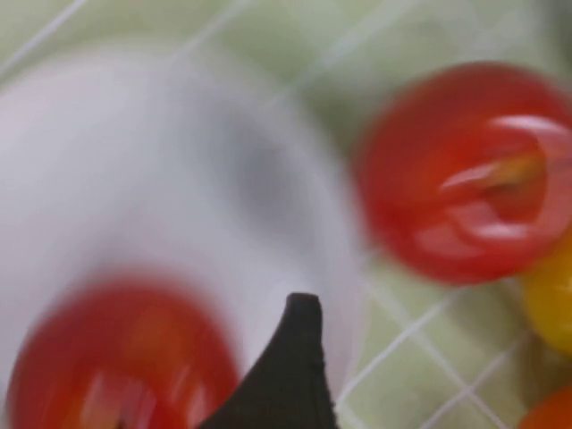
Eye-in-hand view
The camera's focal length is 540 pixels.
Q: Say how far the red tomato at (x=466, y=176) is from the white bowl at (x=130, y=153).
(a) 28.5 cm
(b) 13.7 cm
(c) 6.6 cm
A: (b) 13.7 cm
